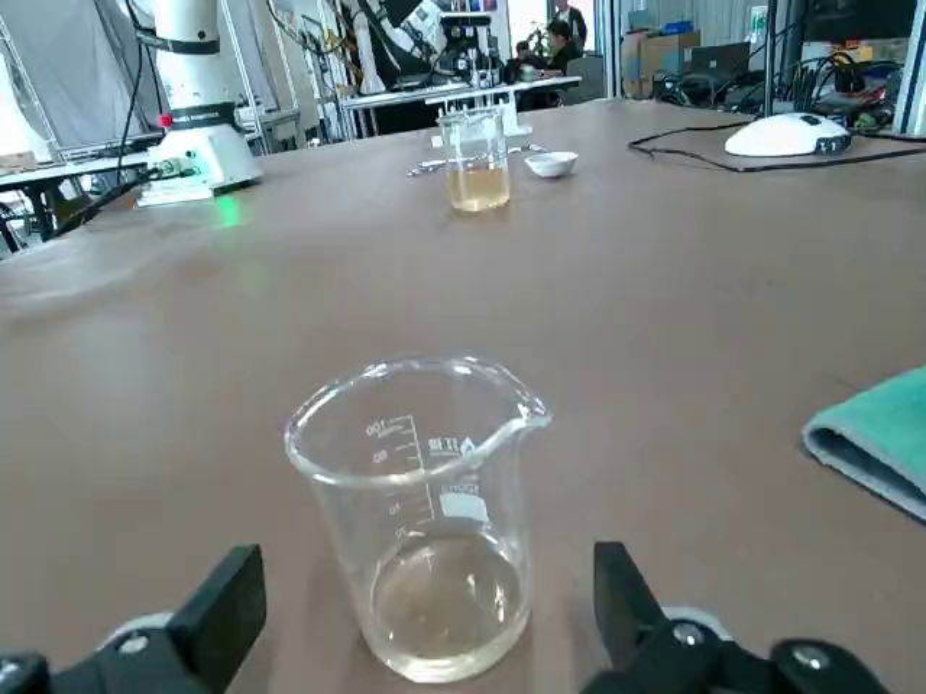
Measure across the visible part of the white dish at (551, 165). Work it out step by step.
Real span ≈ 5.8 cm
Edge pixels: (528, 164), (573, 164)
Apparent span = 573 − 528 = 45 px
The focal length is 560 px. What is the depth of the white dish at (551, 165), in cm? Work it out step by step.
Distance = focal length × real span ÷ apparent span = 560 × 5.8 ÷ 45 = 72.2 cm
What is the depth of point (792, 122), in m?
0.683
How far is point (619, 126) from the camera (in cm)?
112.2
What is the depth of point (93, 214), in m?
1.004
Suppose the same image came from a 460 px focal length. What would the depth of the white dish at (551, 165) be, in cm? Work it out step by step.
Distance = focal length × real span ÷ apparent span = 460 × 5.8 ÷ 45 = 59.3 cm
